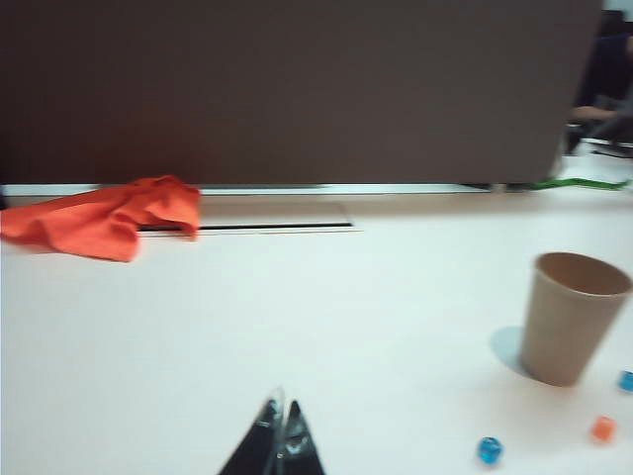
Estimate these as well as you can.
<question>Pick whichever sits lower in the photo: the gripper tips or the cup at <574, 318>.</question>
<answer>The gripper tips.</answer>
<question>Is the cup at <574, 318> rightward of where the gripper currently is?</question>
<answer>Yes.</answer>
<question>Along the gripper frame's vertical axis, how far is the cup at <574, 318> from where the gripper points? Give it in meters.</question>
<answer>0.135 m down.</answer>
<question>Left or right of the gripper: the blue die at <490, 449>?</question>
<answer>Right.</answer>
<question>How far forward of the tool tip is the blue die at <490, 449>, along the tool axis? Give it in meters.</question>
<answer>Around 0.126 m.</answer>
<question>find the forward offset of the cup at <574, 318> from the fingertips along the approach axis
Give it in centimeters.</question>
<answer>Around 20.2 cm.</answer>
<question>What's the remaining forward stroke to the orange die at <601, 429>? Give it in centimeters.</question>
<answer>Around 15.0 cm.</answer>
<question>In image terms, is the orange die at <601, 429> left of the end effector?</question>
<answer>No.</answer>
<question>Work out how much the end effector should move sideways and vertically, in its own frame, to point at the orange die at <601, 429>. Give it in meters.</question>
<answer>0.203 m right, 0.193 m down.</answer>
